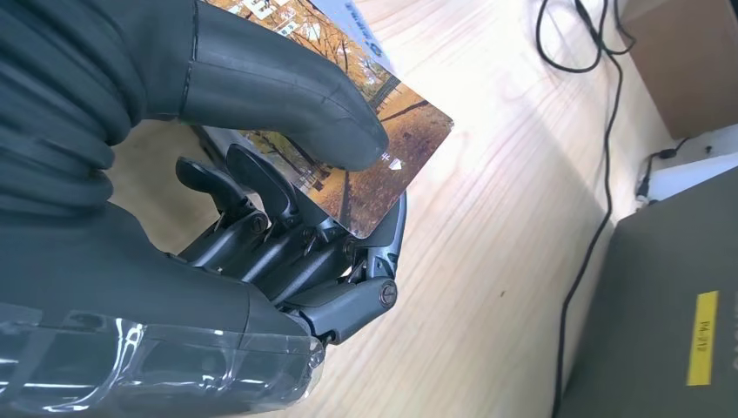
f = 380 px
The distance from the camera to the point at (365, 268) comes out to 13.2 cm.
